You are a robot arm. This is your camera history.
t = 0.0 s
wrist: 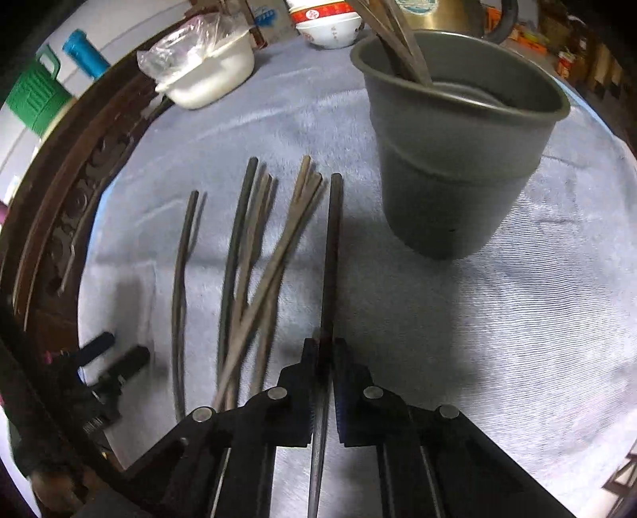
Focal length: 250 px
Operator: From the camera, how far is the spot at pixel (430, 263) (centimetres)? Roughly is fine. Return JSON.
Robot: {"answer_cm": 13}
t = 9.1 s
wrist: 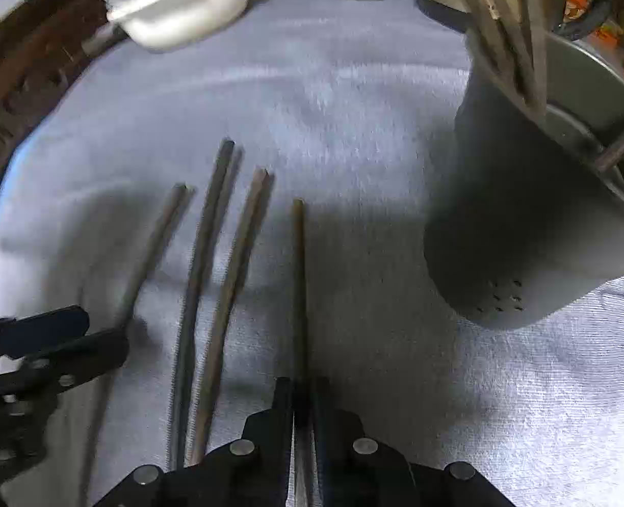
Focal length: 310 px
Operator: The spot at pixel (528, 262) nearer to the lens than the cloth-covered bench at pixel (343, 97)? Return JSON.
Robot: {"answer": true}
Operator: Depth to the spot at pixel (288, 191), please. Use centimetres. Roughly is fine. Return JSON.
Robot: {"answer_cm": 16}
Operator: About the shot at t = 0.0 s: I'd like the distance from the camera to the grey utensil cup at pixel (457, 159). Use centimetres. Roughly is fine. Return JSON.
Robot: {"answer_cm": 6}
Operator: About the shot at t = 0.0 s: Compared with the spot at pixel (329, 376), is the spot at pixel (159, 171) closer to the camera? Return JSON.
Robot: {"answer": false}
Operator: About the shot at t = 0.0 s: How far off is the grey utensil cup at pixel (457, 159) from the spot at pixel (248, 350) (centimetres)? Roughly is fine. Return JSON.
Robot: {"answer_cm": 14}
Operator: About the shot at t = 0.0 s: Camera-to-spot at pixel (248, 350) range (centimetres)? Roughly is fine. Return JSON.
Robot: {"answer_cm": 14}
